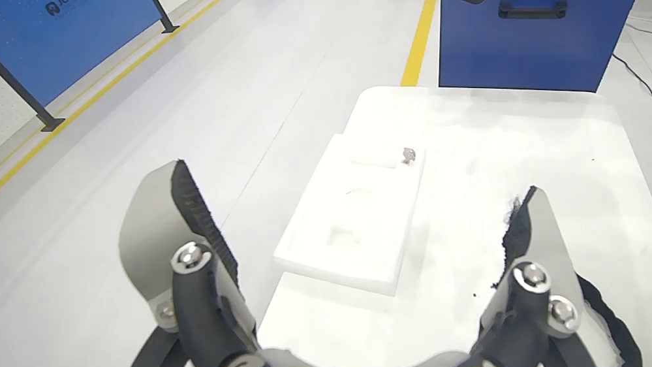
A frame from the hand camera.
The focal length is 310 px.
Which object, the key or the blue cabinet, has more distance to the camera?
the blue cabinet
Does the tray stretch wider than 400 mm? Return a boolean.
false
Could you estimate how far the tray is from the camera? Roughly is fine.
approximately 489 mm
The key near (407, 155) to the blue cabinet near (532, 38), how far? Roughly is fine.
approximately 435 mm
